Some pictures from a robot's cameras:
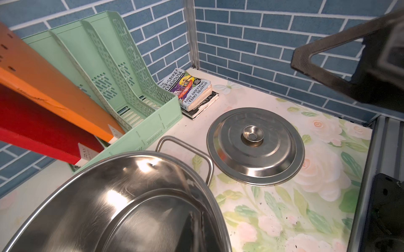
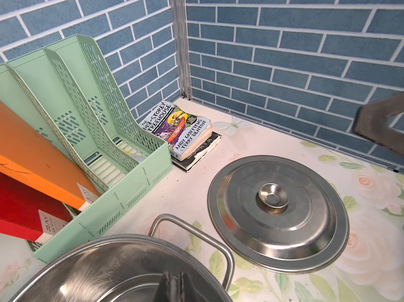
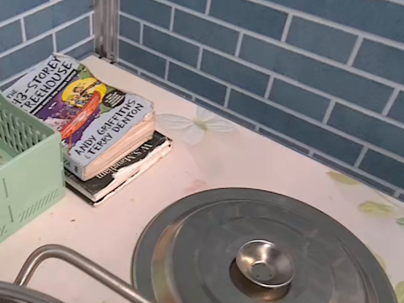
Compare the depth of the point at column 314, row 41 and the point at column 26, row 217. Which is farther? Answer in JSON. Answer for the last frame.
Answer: {"answer": "point at column 314, row 41"}
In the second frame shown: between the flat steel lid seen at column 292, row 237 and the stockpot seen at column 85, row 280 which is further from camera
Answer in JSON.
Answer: {"answer": "flat steel lid"}
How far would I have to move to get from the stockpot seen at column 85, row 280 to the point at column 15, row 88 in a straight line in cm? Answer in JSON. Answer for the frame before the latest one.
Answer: {"answer_cm": 39.9}
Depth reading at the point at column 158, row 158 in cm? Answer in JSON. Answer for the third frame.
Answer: {"answer_cm": 57.0}
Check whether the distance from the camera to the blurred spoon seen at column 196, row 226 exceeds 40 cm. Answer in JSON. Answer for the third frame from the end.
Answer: {"answer": false}
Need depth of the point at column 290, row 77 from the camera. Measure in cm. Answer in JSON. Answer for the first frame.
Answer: {"answer_cm": 51.6}
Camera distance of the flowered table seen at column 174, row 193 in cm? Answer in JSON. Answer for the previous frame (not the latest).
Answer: {"answer_cm": 44.6}
